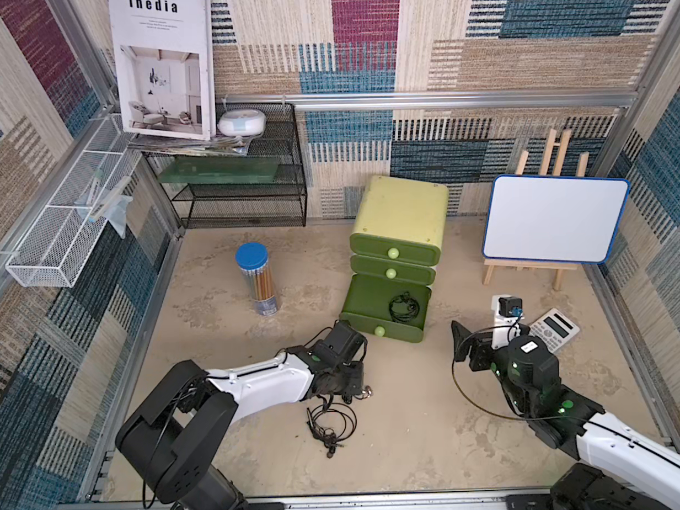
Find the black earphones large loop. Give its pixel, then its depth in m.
(391, 303), 1.035 m
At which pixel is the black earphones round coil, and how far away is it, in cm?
(402, 307), 103.3 cm
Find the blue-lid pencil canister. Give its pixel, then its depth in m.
(252, 258), 0.887 m
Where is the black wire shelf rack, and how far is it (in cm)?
(264, 186), 116.8 cm
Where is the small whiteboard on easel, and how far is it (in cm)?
(534, 221), 99.6 cm
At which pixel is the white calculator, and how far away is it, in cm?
(556, 330), 98.2 cm
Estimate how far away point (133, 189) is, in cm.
106.3
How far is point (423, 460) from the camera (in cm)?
82.4
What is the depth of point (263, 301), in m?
0.988
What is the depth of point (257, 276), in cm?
90.9
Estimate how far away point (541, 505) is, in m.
0.761
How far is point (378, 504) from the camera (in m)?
0.784
